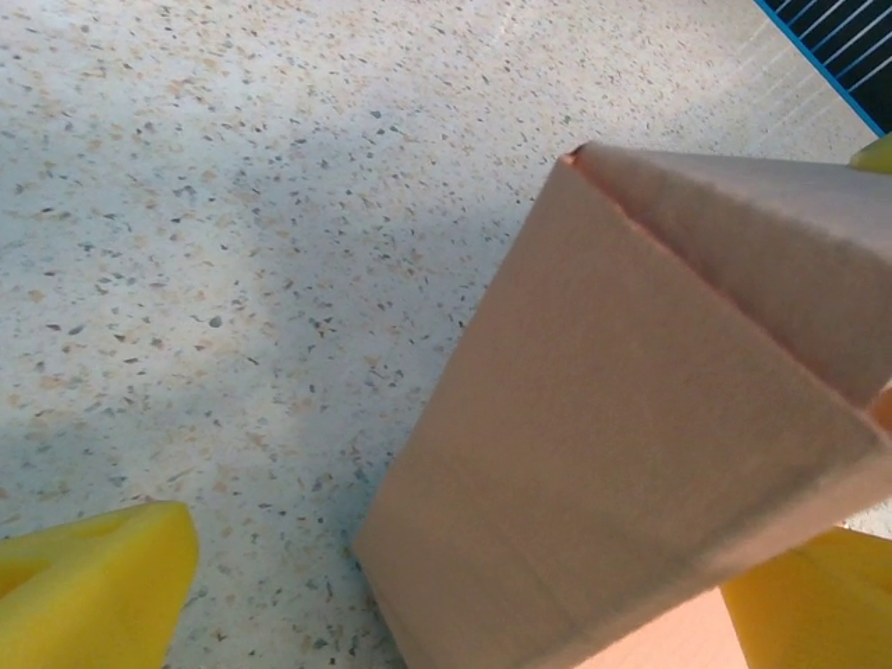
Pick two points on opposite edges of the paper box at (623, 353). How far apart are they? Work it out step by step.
Physical span ≈ 5.9 cm
Opposite edges: (623, 151), (623, 636)
Apparent span = 636 - 151 = 485 px
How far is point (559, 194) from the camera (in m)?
0.063
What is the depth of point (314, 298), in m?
0.164
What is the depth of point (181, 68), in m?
0.180
